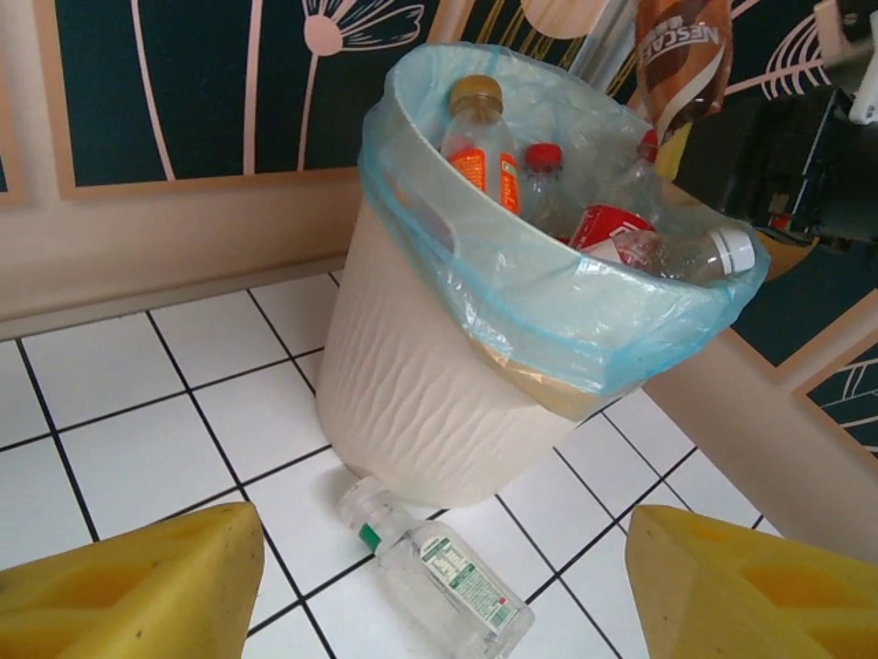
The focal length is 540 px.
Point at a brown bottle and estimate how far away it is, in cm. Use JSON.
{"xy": [683, 35], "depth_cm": 33.6}
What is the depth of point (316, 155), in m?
0.55
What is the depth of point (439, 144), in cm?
42.5
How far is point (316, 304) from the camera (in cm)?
59.0
